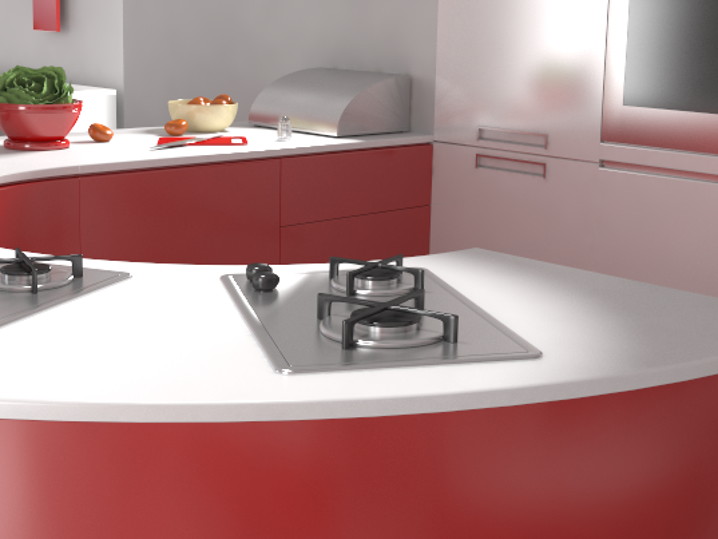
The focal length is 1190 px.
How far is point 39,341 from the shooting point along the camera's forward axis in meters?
1.34

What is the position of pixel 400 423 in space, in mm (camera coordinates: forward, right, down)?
(1186, 42, 152)

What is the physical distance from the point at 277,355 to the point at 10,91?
1919mm

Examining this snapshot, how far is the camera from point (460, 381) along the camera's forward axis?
123cm

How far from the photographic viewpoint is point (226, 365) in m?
1.27

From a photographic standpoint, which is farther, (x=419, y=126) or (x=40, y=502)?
(x=419, y=126)

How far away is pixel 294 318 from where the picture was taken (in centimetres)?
143

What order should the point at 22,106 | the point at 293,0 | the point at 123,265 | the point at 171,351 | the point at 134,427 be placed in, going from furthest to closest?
the point at 293,0
the point at 22,106
the point at 123,265
the point at 171,351
the point at 134,427

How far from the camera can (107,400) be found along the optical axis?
3.79 feet

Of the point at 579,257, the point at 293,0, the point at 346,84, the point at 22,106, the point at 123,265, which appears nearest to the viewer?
the point at 123,265

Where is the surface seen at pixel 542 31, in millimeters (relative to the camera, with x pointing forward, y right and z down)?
(3208, 503, -653)

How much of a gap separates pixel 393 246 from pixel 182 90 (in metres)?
1.33

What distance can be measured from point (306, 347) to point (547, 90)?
207 cm

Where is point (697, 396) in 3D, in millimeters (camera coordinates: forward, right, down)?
(1320, 380, 143)

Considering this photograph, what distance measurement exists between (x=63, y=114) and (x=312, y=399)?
197 centimetres

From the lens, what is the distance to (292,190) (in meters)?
3.19

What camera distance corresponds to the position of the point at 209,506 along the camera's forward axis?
3.85ft

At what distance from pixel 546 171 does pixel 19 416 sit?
7.57ft

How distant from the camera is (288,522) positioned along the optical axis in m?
1.19

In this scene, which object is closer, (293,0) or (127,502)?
(127,502)

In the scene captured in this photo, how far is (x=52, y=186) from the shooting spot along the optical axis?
8.82 ft

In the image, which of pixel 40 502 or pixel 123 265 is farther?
pixel 123 265

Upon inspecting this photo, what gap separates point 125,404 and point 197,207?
6.12ft
